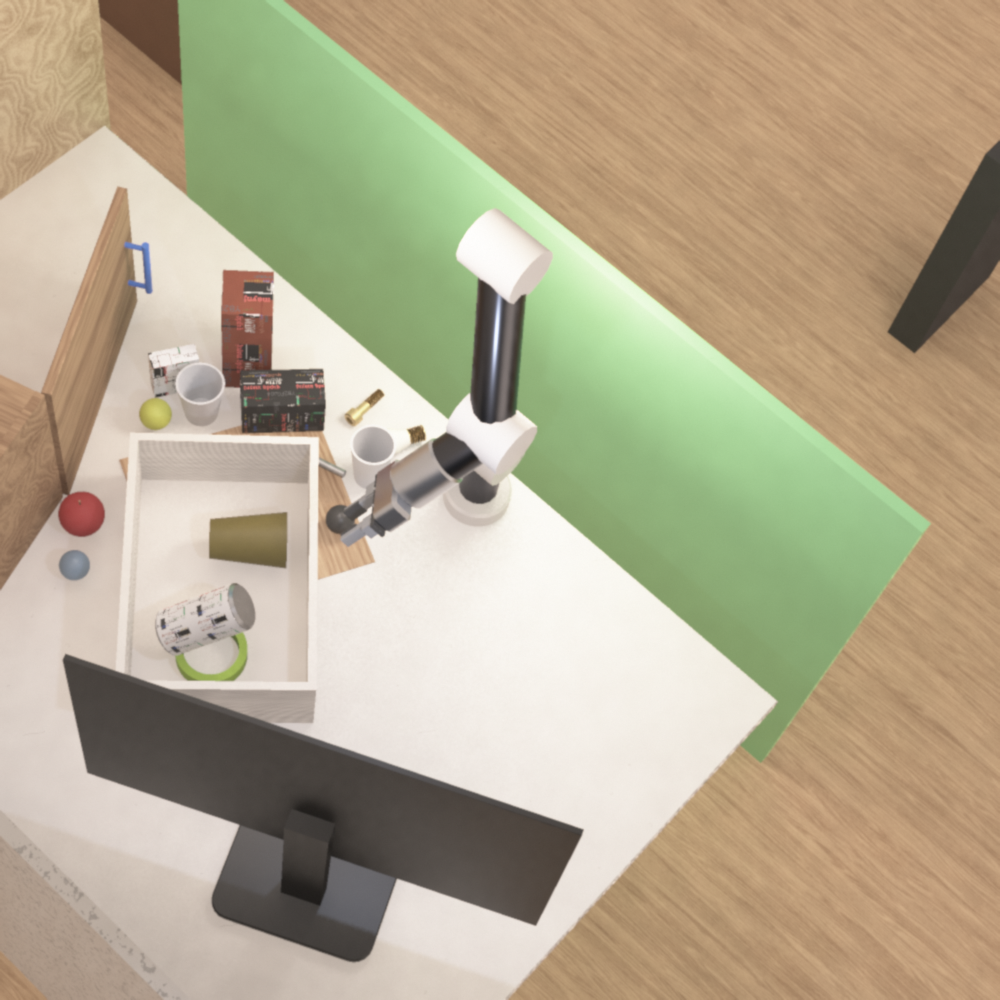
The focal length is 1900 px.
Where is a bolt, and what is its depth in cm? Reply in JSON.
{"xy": [363, 408], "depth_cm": 280.9}
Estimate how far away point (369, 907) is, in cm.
247.4
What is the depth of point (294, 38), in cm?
280.6
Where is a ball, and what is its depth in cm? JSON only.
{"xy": [74, 565], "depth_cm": 261.5}
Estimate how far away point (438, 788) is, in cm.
203.8
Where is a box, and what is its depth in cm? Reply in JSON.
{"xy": [282, 400], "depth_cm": 272.8}
